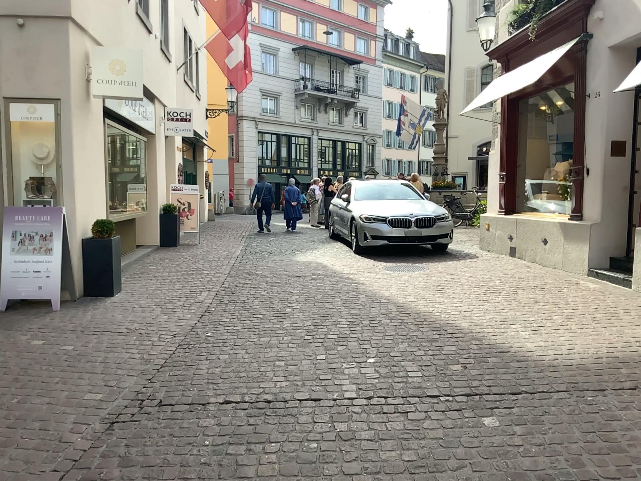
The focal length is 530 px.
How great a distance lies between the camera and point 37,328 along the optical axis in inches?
196

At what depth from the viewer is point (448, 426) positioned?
9.48 feet

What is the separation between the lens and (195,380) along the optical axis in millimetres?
3754

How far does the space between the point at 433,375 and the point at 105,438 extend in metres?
2.07

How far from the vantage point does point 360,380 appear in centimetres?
360

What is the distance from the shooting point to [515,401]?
10.3 feet

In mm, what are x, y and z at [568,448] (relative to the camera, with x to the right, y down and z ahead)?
(1228, 1007, 2594)

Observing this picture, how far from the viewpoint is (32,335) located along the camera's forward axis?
475 centimetres

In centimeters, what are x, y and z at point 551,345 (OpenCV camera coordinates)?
(180, 80, 408)

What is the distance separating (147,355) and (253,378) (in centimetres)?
108

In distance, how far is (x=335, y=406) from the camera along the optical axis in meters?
3.23

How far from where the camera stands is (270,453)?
2.69 meters

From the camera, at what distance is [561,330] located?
14.6ft

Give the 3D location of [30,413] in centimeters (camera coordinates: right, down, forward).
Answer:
(-171, 104, 321)

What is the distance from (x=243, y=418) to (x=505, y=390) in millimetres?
1608
